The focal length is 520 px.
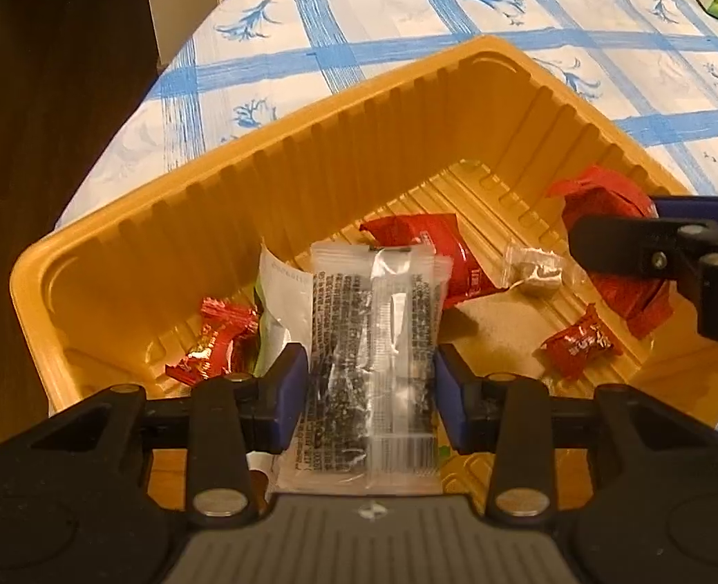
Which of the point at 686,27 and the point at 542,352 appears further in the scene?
the point at 686,27

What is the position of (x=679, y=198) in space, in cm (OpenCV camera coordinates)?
(11.6, -3.0, 15.8)

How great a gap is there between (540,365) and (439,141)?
0.428ft

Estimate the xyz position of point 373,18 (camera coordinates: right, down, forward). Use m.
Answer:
(0.011, -0.212, 0.362)

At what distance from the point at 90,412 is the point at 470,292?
16.9 cm

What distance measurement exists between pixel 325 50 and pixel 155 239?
8.39 inches

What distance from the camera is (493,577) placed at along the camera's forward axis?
0.166ft

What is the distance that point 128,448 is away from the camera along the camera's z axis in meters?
0.077

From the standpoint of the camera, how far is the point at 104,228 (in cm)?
18.0

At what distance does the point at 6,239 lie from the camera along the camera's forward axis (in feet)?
3.523

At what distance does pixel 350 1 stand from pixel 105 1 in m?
1.784

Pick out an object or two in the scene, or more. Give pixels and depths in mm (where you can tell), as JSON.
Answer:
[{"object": "clear wrapped sweet", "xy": [536, 268]}, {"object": "orange plastic tray", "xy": [274, 178], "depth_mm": 217}]

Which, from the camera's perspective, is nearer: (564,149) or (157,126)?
(564,149)

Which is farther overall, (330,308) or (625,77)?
(625,77)

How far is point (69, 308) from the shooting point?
17.7 centimetres

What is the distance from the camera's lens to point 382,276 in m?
0.161

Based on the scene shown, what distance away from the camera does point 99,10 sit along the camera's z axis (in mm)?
1552

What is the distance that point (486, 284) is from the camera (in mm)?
224
